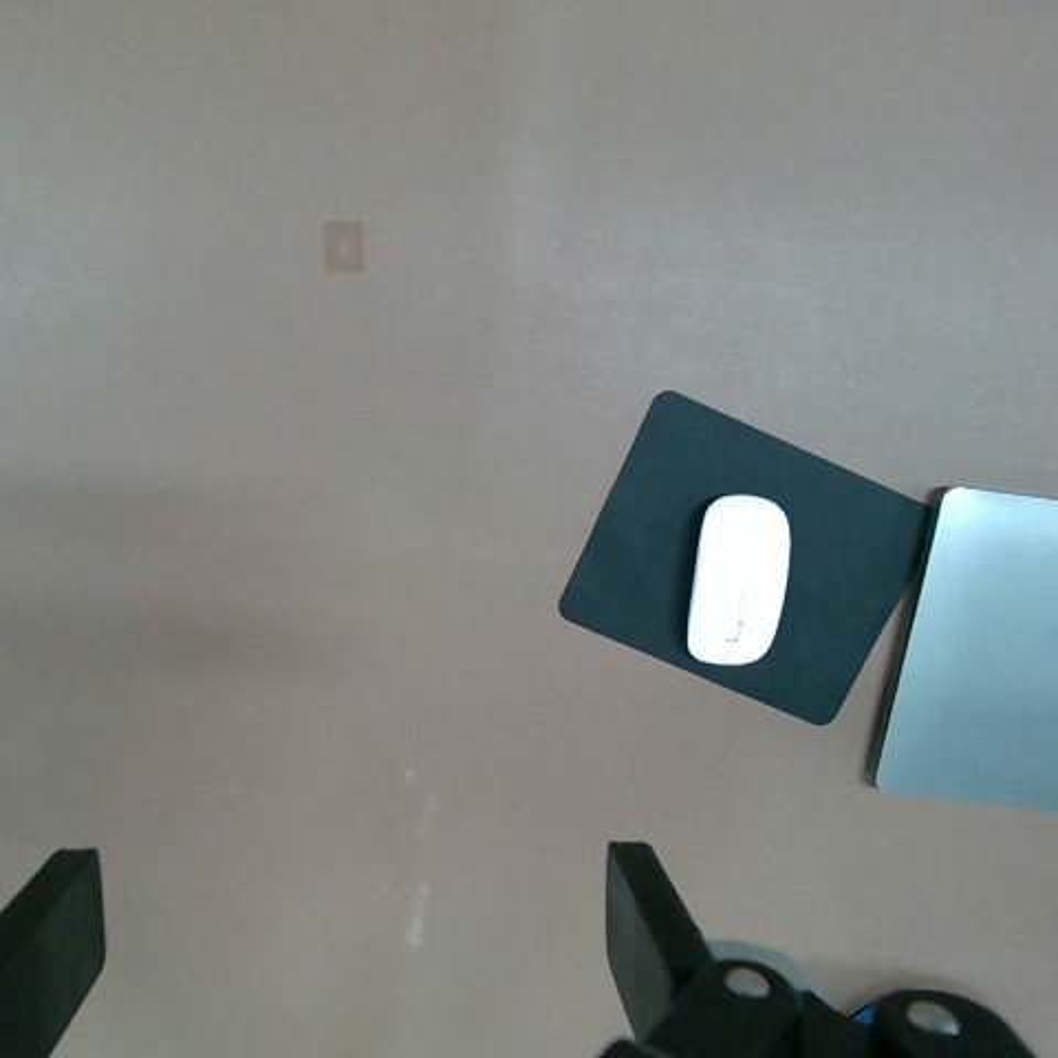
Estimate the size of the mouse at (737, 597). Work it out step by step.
True size: about 11.1 cm
Endpoints: (728, 664), (752, 496)
Size in the image = sqrt((752 - 728)^2 + (664 - 496)^2) = 170 px
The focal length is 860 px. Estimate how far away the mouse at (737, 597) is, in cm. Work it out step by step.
Depth = focal length * true size / size in the image = 860 * 11.1 / 170 = 56.2 cm
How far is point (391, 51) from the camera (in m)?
0.507
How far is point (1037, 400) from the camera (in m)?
0.539
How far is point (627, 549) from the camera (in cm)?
56.0
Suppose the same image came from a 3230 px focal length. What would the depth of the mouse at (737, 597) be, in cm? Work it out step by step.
Depth = focal length * true size / size in the image = 3230 * 11.1 / 170 = 210.9 cm
